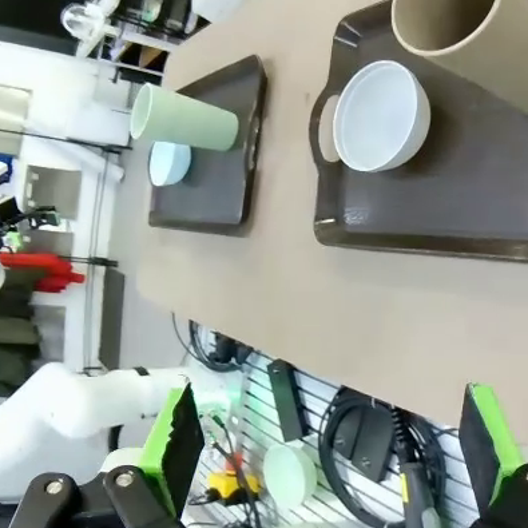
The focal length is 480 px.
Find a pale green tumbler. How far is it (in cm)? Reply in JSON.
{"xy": [166, 115], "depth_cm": 66.5}
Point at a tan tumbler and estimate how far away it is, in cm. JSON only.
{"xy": [464, 14], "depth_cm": 32.6}
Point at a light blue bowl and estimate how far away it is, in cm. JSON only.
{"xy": [170, 161], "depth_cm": 84.5}
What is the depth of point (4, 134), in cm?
327.9
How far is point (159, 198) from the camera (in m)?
0.981
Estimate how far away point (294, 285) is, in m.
0.624
